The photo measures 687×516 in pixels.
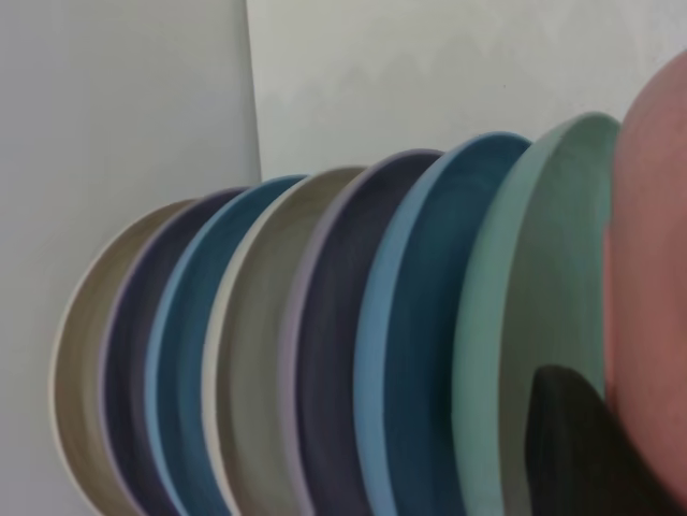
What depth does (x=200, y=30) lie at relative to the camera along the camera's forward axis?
51.0 centimetres

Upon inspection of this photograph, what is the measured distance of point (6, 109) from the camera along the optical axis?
394mm

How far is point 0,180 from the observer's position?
0.39 meters

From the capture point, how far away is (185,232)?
33.7cm

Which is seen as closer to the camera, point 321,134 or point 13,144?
point 13,144

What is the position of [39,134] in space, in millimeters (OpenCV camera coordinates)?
(-191, -80, 407)

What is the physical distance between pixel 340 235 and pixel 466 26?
0.685 feet

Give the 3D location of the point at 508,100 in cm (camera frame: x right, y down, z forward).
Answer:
(9.2, -9.7, 38.7)

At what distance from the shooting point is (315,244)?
0.818 feet

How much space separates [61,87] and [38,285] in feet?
0.42

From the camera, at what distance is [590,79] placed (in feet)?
1.17

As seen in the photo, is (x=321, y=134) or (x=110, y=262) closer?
(x=110, y=262)

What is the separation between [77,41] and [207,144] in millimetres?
111

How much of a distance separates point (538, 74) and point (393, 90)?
98 mm

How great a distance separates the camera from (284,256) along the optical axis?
0.933 ft

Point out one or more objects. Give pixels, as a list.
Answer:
- pink plate (655, 269)
- teal plate (537, 301)

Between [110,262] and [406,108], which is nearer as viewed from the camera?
[110,262]

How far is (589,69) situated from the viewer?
14.06 inches
